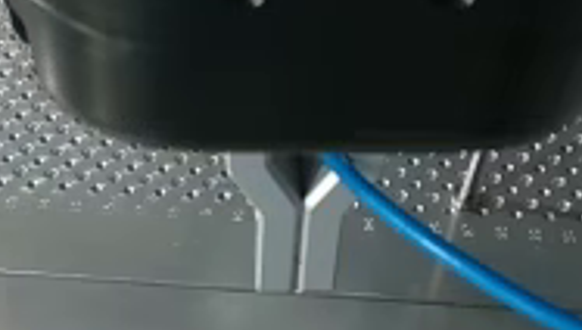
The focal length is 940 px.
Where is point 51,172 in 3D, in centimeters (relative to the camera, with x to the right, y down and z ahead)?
(-15.1, 0.5, 58.9)

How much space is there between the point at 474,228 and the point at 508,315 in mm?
65

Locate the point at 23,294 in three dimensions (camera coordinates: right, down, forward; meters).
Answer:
(-0.151, 0.073, 0.522)

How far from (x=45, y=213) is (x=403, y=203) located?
22.0cm

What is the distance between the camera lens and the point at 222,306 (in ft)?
1.729

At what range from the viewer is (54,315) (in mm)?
513

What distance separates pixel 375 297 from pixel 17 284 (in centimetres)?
20.4

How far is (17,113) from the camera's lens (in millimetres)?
623

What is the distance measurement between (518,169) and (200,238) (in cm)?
21.1

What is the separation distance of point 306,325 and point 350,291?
35 mm

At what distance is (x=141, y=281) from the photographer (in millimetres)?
534

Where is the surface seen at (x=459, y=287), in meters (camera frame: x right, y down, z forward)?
(0.097, 0.071, 0.549)

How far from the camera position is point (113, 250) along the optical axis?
548 millimetres

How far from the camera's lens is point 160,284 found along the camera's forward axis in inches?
21.04

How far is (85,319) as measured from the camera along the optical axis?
0.514 m

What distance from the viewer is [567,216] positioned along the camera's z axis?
59.4 cm

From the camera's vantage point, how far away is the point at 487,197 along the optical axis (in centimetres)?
60.0
